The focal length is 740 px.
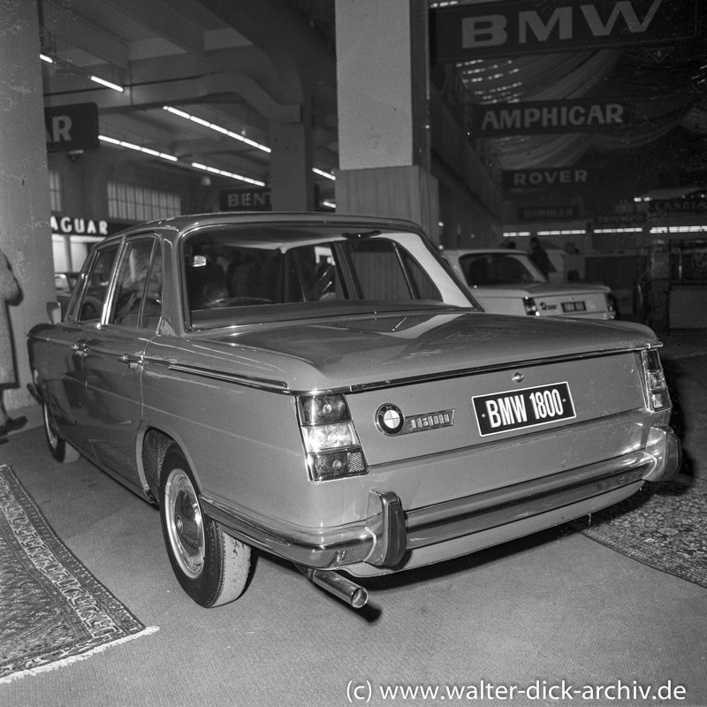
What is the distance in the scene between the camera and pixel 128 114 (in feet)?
78.0

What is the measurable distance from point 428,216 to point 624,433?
533 centimetres

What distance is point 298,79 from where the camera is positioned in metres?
16.6

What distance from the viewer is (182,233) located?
3211mm

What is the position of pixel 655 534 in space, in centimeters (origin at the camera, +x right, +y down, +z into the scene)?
(148, 89, 362)

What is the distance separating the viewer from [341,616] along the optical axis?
292cm

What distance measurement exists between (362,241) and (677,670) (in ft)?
7.94

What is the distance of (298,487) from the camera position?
225cm

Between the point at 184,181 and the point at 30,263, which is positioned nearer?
the point at 30,263

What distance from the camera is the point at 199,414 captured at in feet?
8.95

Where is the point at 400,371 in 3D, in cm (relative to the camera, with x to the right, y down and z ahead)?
(15, 6, 236)

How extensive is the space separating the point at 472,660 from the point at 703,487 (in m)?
2.46

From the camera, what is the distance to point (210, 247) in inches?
166

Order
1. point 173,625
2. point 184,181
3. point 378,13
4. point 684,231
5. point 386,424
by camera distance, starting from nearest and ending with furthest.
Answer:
point 386,424
point 173,625
point 378,13
point 684,231
point 184,181

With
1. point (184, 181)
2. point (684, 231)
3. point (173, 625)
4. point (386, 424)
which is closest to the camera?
point (386, 424)

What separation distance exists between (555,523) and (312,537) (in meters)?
1.01

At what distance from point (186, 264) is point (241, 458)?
3.94 ft

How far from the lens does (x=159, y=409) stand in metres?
3.05

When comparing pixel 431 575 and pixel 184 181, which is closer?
pixel 431 575

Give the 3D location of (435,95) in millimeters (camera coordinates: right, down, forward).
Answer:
(1638, -5180, 14797)

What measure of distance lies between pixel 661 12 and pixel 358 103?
3.85m

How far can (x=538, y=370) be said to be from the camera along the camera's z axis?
266 centimetres

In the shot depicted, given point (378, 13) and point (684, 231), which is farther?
point (684, 231)
